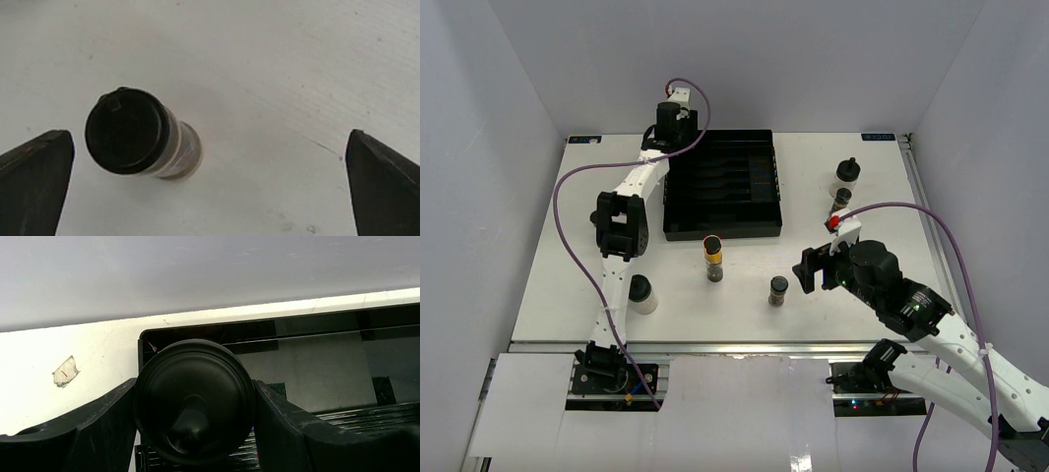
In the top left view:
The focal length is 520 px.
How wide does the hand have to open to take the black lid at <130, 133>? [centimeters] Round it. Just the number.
4
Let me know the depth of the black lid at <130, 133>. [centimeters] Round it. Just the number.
24
